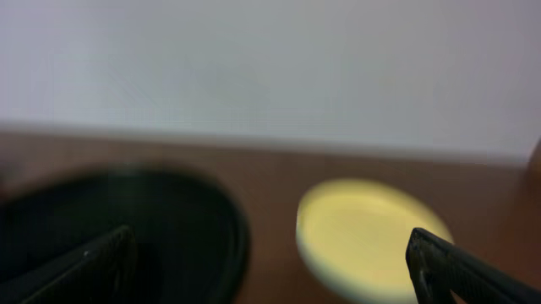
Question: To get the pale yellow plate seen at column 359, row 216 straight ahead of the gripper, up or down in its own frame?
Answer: down

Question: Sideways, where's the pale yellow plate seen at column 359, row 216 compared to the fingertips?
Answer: right by 13.2 cm

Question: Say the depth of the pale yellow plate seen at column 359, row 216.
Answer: 39.9 cm

